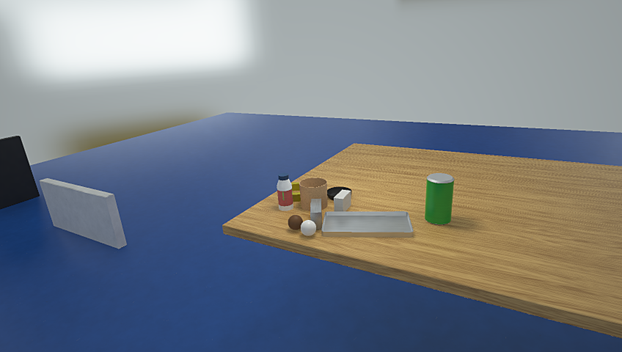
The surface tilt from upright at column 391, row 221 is 90 deg.
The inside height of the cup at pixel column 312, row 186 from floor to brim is 3 inches.
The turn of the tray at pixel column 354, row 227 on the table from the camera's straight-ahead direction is 82 deg.
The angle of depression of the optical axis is 20 deg.
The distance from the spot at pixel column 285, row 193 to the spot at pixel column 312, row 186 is 4 inches.
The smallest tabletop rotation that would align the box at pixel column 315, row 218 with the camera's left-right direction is 88 deg.
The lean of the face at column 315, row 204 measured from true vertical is 90 deg.
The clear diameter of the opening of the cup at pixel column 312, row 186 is 3 inches.
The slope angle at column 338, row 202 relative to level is 89 deg.
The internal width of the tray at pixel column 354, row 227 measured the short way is 4 inches.
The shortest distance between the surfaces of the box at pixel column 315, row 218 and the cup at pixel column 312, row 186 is 1 inch.
